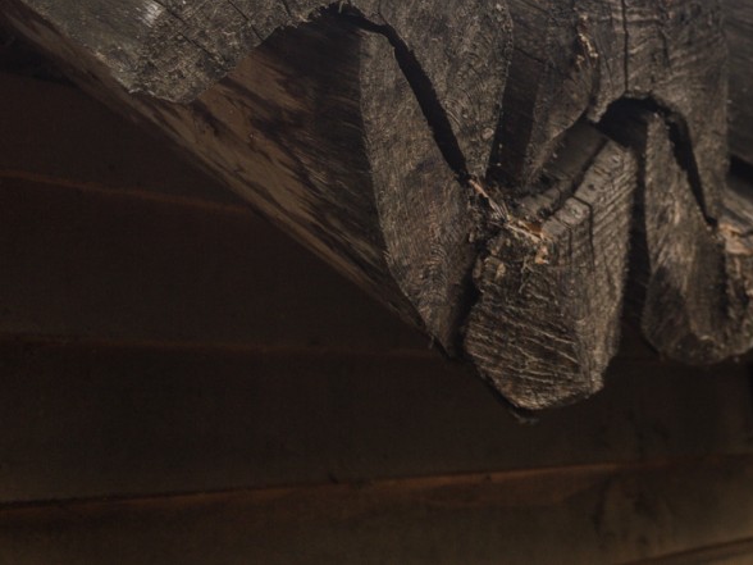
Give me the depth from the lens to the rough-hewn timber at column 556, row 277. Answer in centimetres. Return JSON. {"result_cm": 112.6}
